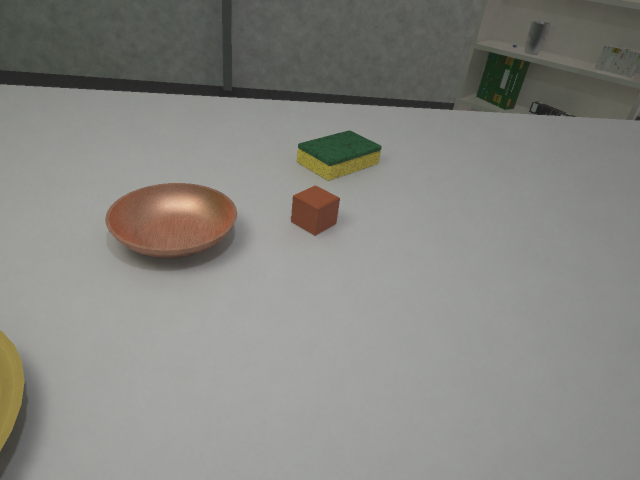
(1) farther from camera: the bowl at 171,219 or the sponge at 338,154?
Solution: The sponge.
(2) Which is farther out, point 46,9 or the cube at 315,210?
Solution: Point 46,9.
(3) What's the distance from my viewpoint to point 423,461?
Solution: Roughly 267 millimetres.
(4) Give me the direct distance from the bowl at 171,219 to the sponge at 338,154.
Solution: Roughly 215 millimetres.
